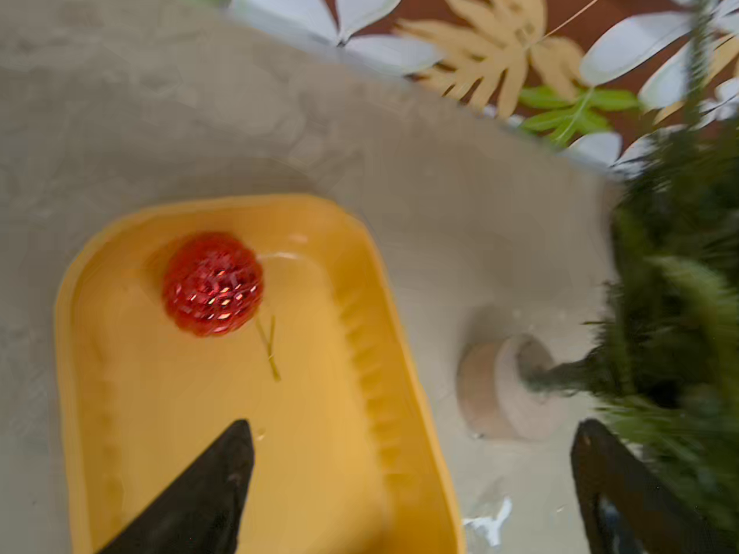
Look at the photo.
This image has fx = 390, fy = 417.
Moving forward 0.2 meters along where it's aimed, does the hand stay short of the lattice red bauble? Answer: nope
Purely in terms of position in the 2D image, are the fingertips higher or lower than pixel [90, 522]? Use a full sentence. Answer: The fingertips are higher in the 2D image.
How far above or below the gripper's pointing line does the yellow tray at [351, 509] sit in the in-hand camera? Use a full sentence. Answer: In the gripper frame, the vertical correction needed to align with the yellow tray is 0.183 meters down.
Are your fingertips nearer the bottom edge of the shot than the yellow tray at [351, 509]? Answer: Nope.
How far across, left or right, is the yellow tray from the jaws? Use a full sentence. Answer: The off-center distance of the yellow tray from the gripper centerline is 0.042 meters to the left.
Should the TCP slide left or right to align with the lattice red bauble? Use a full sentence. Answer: The lattice red bauble is positioned to the gripper's left.
